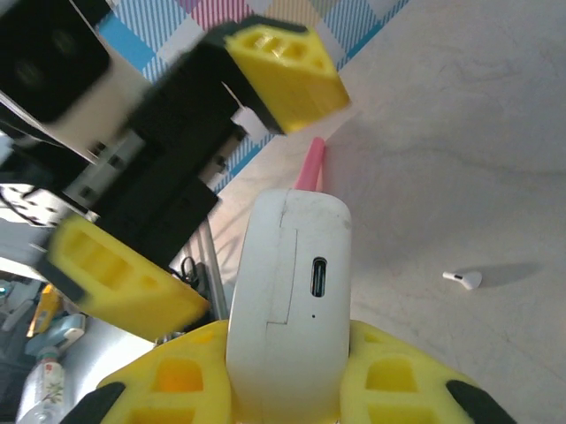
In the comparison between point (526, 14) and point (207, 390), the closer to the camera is point (207, 390).
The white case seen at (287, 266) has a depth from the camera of 7.5 centimeters.
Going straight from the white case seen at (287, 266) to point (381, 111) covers 48.5 centimeters.
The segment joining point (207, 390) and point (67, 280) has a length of 8.9 centimeters.
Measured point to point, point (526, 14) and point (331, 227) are 50.8 centimeters apart.
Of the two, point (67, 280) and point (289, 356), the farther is point (67, 280).
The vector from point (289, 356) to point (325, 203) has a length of 3.6 centimeters.
